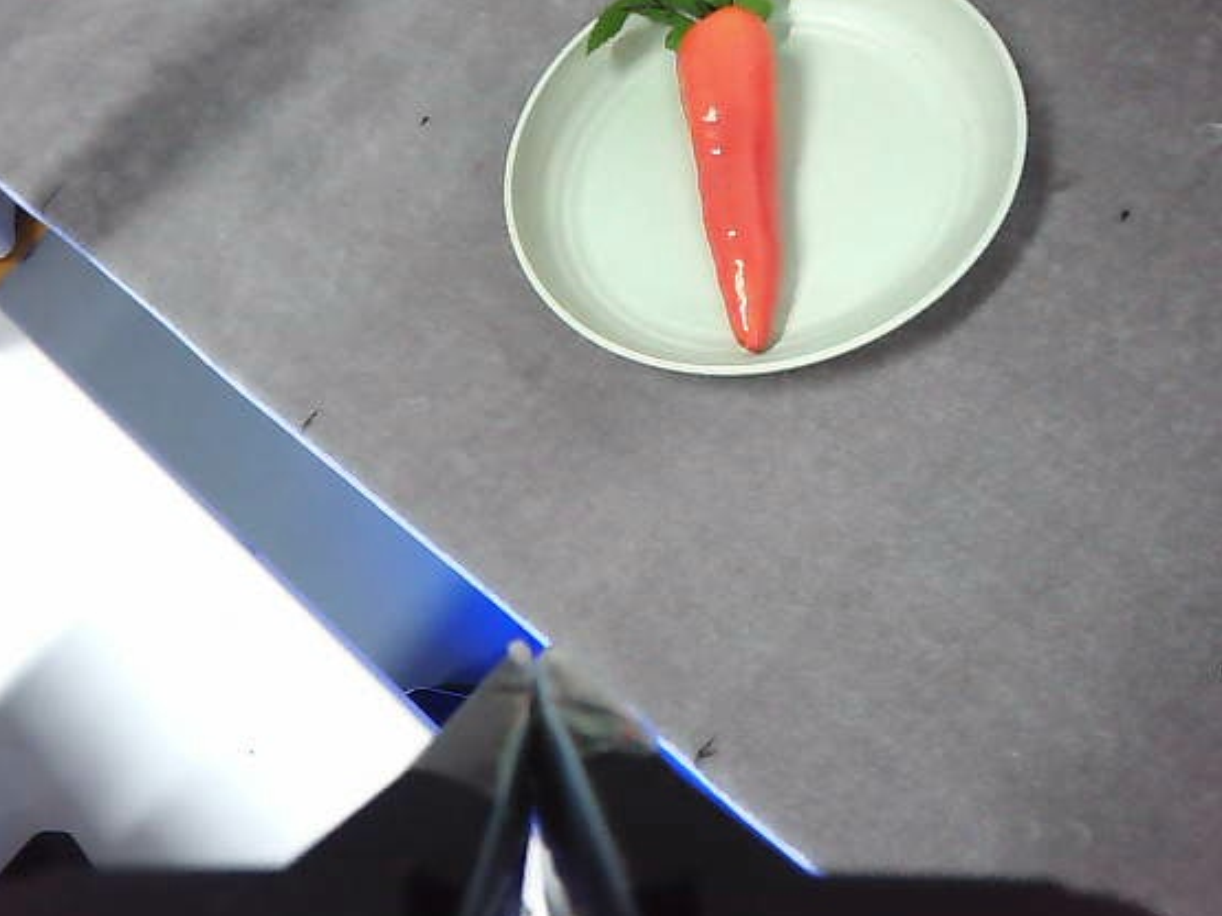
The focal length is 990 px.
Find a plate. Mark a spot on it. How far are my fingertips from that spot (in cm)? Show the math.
Where the fingertips would meet: at (536, 677), depth ~ 13.4 cm
Plate: at (903, 120), depth ~ 39.5 cm
Forward = object depth - fingertip depth = 39.5 - 13.4 = 26.1 cm
Right of the fingertips ~ 14.5 cm
Down from the fingertips ~ -17.1 cm
Distance = sqrt(forward**2 + right**2 + down**2) = sqrt(26.1**2 + 14.5**2 + (-17.1)**2) = 34.4 cm
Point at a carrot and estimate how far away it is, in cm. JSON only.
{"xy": [712, 3], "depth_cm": 40.0}
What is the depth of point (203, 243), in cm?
48.2
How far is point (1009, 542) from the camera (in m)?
0.335
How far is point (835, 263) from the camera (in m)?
0.383
